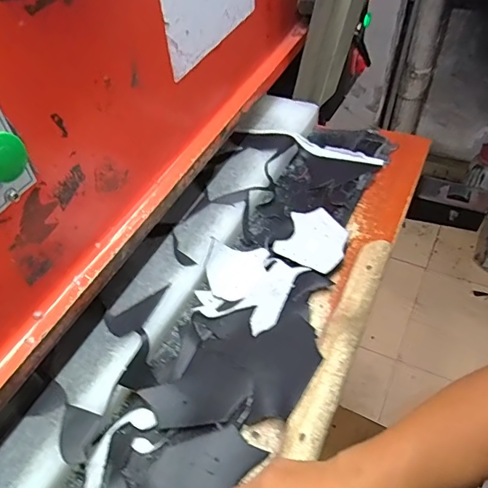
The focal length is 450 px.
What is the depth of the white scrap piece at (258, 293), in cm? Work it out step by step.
Edges: (205, 267), (287, 300)
Actual size ≈ 11.8 cm
Apparent size = √((287 - 205)² + (300 - 267)²) = 88 px
Distance = focal length × actual size / apparent size = 450 × 11.8 / 88 = 60.3 cm
